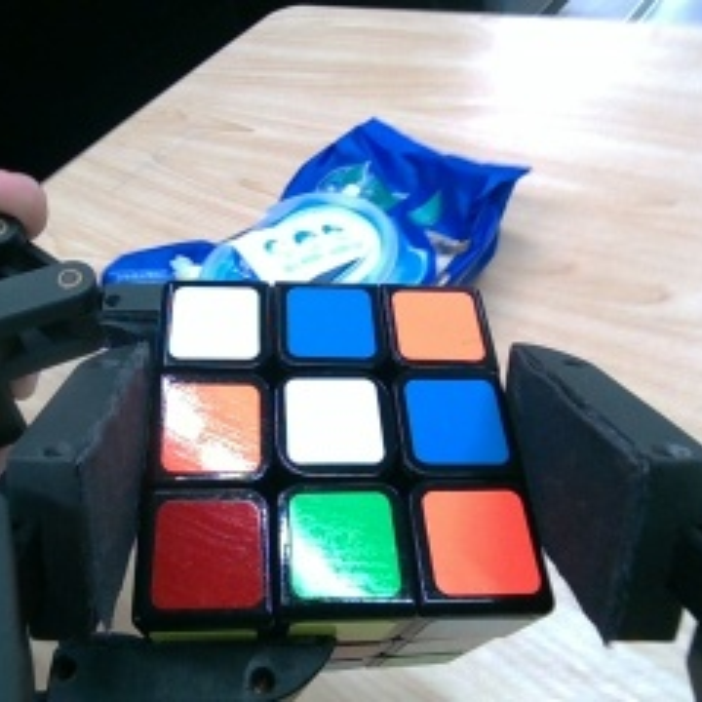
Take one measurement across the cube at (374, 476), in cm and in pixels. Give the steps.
True size ≈ 5.3 cm
Opposite edges: (150, 472), (524, 480)
Apparent size = √((524 - 150)² + (480 - 472)²) = 374 px
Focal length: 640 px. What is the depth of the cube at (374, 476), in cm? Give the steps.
Depth = focal length × true size / apparent size = 640 × 5.3 / 374 = 9.1 cm
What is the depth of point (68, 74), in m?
0.952
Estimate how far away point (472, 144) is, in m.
0.384
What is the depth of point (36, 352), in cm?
12.9
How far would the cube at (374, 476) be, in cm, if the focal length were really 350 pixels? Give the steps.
Depth = focal length × true size / apparent size = 350 × 5.3 / 374 = 5.0 cm
